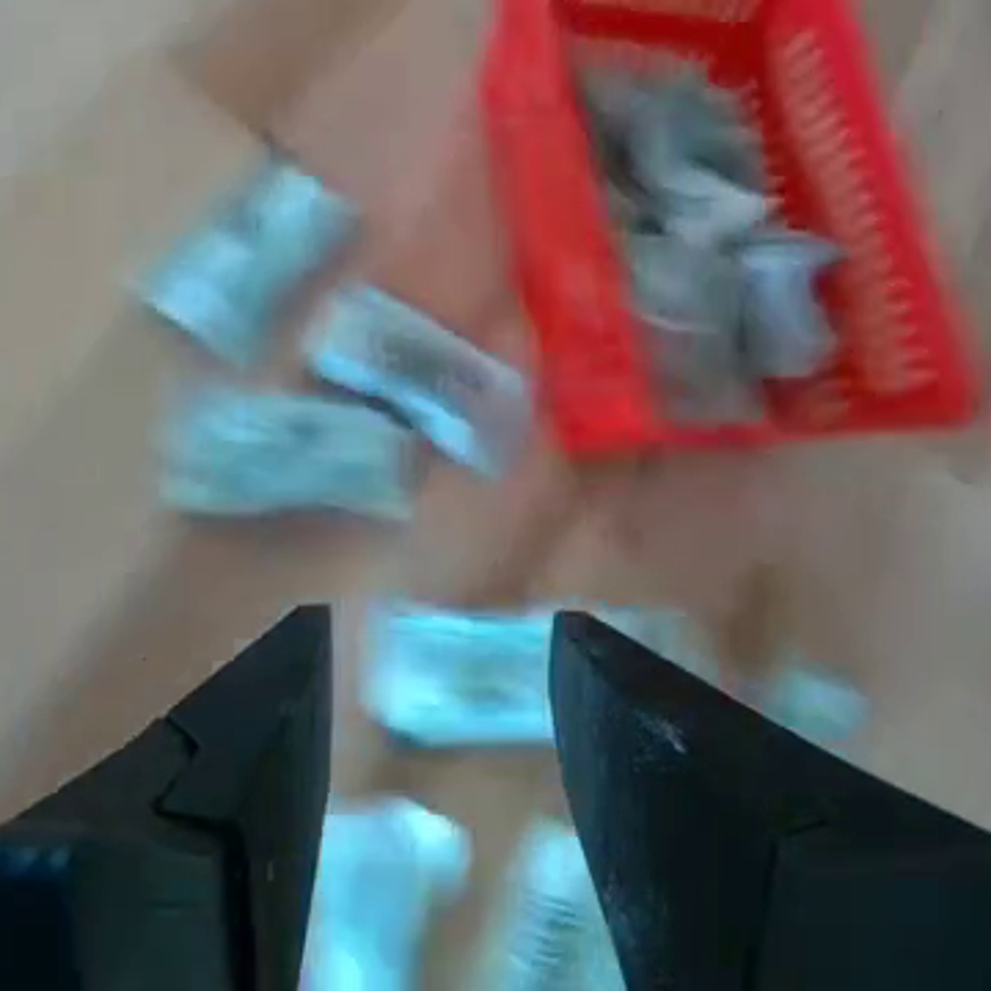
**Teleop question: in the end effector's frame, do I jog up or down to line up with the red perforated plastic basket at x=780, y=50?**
up

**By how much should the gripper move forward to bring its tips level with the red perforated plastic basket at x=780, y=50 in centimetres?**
~22 cm

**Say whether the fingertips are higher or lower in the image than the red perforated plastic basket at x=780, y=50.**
lower

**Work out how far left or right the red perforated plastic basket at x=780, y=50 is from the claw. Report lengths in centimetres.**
12 cm to the right

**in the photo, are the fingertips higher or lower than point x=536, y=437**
lower

